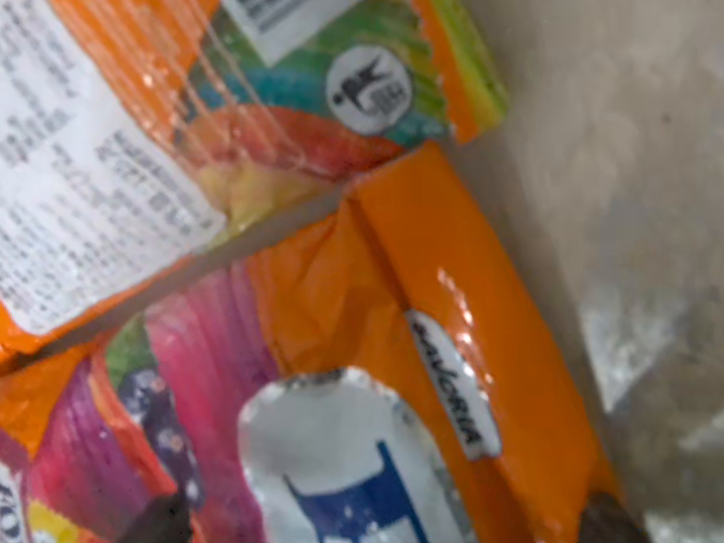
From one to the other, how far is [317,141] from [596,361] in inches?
1.93

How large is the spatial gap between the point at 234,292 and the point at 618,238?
0.052 m

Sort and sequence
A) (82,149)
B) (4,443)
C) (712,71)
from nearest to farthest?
(712,71) < (82,149) < (4,443)

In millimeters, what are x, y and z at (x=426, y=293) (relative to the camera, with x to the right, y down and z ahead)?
(8, 2, 86)

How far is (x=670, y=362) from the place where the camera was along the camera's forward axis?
0.092 m

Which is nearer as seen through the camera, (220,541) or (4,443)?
(220,541)

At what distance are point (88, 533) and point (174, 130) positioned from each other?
0.067 meters

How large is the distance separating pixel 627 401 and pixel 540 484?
0.71 inches

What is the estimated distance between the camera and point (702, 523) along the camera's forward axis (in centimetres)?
10.0

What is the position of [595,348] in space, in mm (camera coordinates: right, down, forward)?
(33, 10, 97)

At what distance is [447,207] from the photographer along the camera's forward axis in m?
0.085

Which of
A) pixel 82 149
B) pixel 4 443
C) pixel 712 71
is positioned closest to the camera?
pixel 712 71

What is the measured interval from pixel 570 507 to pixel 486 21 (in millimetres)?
61

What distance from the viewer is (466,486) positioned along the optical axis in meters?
0.090

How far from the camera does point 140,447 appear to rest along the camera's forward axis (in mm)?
106

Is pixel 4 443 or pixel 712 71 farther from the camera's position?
pixel 4 443

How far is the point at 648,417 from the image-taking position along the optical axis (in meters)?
0.097

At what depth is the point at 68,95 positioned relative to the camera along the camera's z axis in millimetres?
94

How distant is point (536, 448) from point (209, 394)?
0.044 metres

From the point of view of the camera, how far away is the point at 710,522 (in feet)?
0.325

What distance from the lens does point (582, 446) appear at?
9.4cm

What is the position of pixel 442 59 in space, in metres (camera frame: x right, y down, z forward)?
(0.010, -0.025, 0.082)
